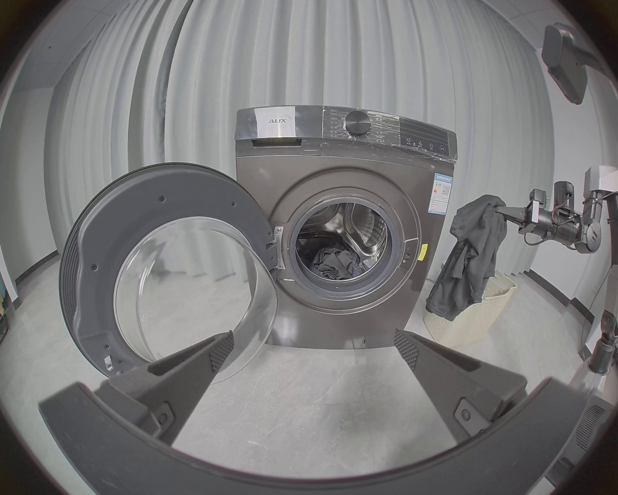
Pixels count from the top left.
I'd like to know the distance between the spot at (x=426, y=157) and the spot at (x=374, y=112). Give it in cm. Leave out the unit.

17.1

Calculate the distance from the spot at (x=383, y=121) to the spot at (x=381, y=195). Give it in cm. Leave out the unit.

18.3

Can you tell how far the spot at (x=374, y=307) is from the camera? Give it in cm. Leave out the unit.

55.0

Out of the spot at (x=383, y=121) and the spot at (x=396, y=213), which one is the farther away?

spot at (x=396, y=213)

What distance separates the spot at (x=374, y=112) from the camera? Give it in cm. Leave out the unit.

32.5

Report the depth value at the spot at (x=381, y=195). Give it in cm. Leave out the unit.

41.2

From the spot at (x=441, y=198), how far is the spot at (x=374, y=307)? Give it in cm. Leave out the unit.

40.5

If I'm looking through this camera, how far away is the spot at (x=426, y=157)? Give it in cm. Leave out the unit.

34.8

